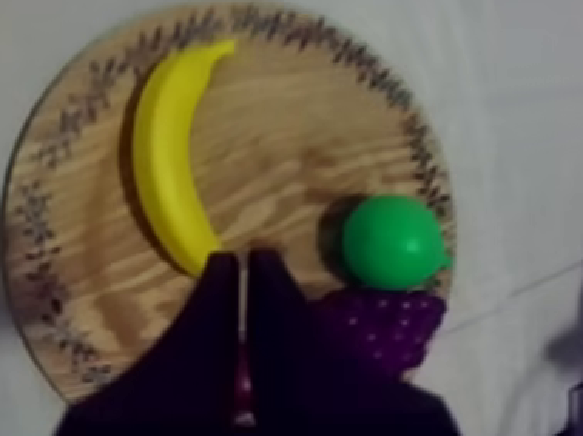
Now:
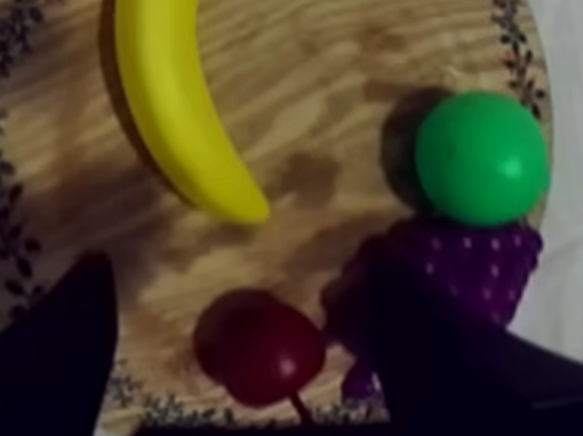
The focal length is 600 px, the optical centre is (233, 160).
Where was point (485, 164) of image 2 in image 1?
[390, 242]
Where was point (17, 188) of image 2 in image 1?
[56, 249]
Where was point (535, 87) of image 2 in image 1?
[440, 193]
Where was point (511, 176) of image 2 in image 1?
[411, 251]
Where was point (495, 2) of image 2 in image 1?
[407, 130]
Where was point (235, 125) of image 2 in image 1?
[211, 216]
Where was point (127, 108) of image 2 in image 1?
[137, 198]
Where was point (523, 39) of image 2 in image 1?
[430, 157]
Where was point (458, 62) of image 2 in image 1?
[377, 175]
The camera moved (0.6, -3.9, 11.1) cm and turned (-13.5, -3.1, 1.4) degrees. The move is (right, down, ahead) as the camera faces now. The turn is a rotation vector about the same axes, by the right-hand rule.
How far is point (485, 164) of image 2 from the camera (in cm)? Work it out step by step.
In image 1: (390, 242)
Lens distortion: too large to triangulate
Estimated depth ~ 25.5 cm
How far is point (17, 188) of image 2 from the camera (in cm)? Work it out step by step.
In image 1: (56, 249)
Lens distortion: too large to triangulate
Estimated depth ~ 24.6 cm
